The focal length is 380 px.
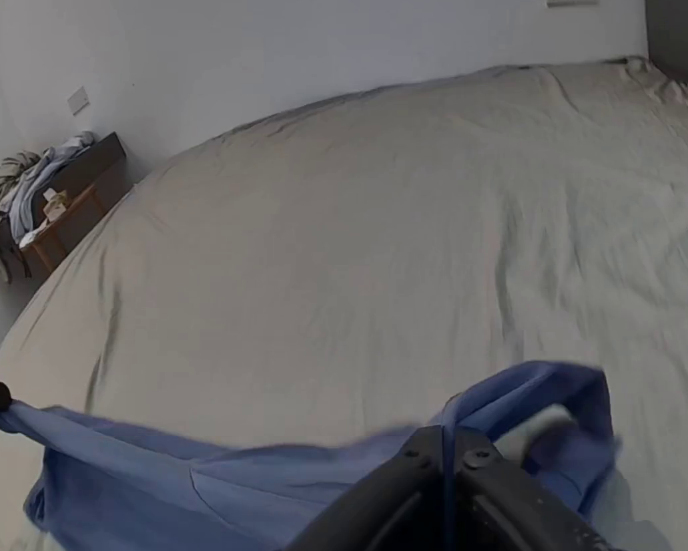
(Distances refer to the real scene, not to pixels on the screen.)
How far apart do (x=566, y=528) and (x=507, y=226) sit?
428 millimetres

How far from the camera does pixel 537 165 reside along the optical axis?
51.4cm

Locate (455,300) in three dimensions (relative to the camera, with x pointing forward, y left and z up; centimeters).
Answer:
(37.4, -11.3, -2.6)

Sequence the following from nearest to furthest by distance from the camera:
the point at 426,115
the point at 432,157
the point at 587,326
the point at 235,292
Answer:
the point at 587,326 < the point at 235,292 < the point at 432,157 < the point at 426,115

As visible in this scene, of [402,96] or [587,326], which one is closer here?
[587,326]

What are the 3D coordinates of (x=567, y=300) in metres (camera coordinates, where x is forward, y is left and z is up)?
(0.314, -0.210, -0.026)

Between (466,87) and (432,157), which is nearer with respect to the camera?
(432,157)

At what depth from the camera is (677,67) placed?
64.1 cm

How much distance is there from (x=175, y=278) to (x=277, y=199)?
0.248 m

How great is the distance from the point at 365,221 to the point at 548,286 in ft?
0.957

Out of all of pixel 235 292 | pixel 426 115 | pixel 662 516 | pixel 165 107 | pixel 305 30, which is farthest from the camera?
pixel 165 107

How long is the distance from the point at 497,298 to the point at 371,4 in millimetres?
1145

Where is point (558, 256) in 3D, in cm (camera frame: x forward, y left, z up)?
(36.1, -22.9, 2.0)

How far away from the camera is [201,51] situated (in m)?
1.293

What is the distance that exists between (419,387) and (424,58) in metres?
1.164

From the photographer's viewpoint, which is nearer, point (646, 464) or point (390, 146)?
point (646, 464)

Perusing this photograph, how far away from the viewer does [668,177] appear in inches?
15.05

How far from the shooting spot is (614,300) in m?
0.289

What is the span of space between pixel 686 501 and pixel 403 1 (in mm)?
1356

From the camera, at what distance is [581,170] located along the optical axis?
465 millimetres

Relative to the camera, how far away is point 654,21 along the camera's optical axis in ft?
2.257

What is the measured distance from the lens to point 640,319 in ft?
0.860

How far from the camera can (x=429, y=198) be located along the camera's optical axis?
0.543 metres
